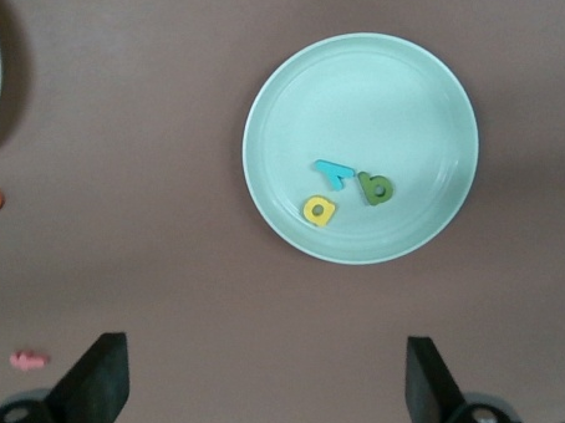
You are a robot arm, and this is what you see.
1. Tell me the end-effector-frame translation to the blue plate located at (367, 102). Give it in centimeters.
6.9 right / 9.0 up / 26.3 forward
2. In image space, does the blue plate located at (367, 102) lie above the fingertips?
yes
